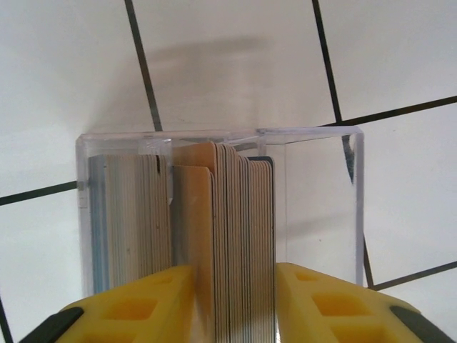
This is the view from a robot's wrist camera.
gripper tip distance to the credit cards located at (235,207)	1 inch
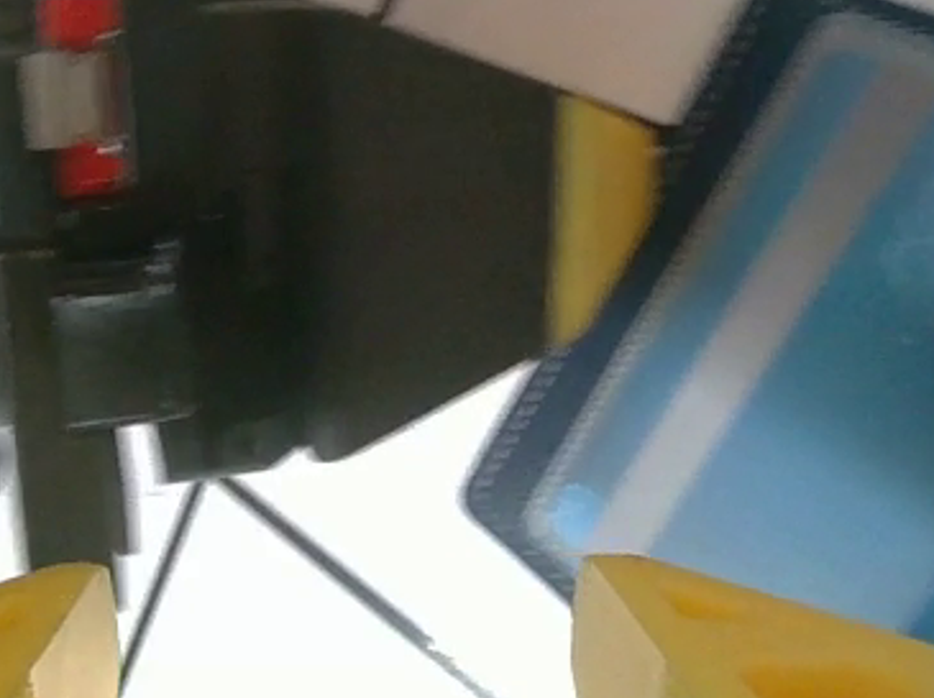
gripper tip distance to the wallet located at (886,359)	3 inches
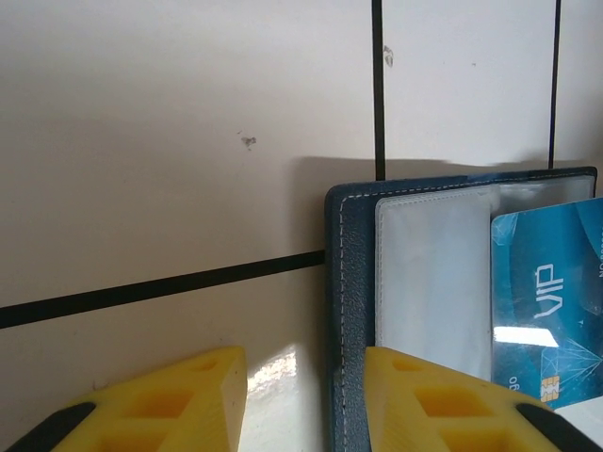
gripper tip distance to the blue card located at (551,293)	4 inches
